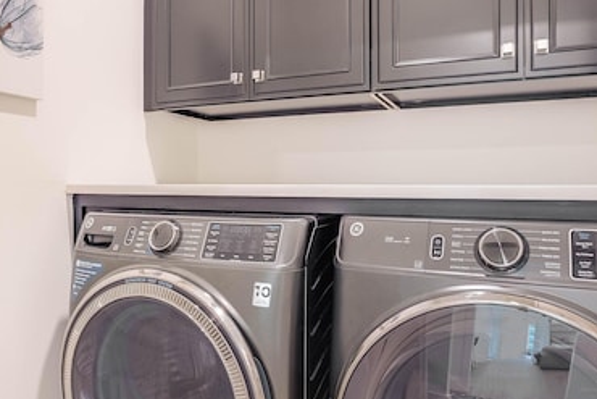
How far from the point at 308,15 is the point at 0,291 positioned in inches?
49.0

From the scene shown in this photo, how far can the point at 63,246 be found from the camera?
58.1 inches

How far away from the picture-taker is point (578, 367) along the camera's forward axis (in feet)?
2.92

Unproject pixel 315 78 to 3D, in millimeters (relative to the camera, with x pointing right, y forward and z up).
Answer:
(51, 1574, 399)

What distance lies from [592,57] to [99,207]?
1.46 m

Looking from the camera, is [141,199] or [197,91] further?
[197,91]

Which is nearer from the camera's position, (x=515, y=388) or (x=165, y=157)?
(x=515, y=388)

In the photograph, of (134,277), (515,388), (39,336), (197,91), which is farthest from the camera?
(197,91)

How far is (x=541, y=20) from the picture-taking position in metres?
1.34

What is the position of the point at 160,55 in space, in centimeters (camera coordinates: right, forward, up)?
(-53, 178, 55)

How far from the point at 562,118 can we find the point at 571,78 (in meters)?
0.31

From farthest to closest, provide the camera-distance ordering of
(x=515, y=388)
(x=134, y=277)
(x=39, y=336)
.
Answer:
(x=39, y=336) > (x=134, y=277) > (x=515, y=388)

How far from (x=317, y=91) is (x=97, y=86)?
2.46 ft

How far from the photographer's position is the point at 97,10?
1584 millimetres

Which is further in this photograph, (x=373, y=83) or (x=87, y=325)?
(x=373, y=83)

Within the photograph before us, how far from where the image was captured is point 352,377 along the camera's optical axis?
40.7 inches

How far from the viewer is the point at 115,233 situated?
126 cm

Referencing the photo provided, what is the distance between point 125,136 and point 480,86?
48.8 inches

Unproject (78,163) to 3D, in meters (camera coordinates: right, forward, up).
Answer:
(-0.73, 1.53, 0.12)

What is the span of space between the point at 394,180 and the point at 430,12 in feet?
2.15

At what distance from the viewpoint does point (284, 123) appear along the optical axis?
6.66 feet

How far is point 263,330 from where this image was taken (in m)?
1.05

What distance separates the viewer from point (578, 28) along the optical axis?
131 centimetres
